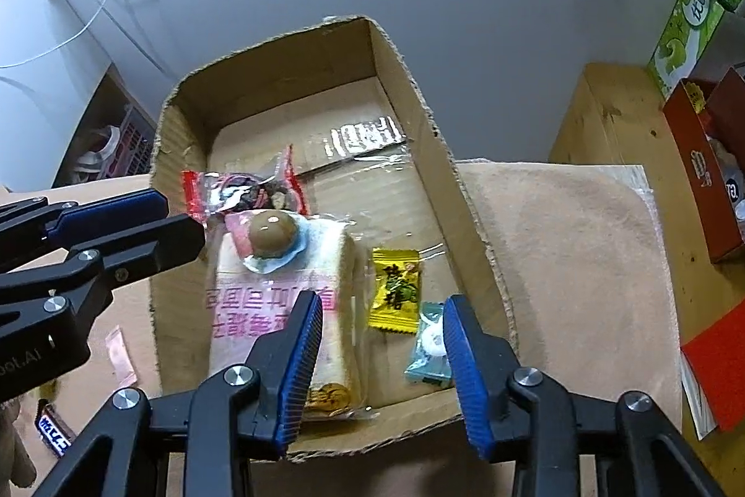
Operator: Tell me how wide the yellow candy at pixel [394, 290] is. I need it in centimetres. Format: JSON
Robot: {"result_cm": 2.5}
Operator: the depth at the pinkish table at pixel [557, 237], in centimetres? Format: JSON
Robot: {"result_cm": 22.5}
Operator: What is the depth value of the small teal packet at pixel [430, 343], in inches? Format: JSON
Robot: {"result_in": 7.8}
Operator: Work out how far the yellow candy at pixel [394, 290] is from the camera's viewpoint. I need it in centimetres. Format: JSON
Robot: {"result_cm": 20.8}
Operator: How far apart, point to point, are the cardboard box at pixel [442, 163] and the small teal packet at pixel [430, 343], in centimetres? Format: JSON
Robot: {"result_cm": 9.7}
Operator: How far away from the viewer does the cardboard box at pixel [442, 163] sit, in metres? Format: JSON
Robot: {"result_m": 0.200}
